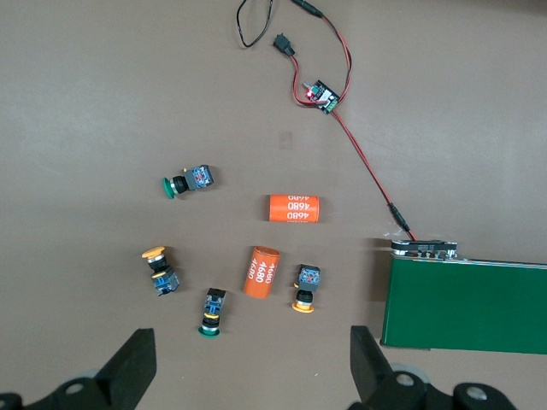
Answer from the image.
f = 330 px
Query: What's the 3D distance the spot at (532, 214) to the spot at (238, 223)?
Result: Estimated: 53.7 centimetres.
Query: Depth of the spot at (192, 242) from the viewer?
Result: Roughly 58.7 centimetres.
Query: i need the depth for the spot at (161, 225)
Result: I'd estimate 58.1 centimetres.
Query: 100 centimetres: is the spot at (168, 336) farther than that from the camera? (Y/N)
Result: N.
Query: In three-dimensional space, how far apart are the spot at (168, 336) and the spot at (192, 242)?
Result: Straight line: 18.2 centimetres.
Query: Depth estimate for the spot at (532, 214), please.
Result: It's 60.1 centimetres away.
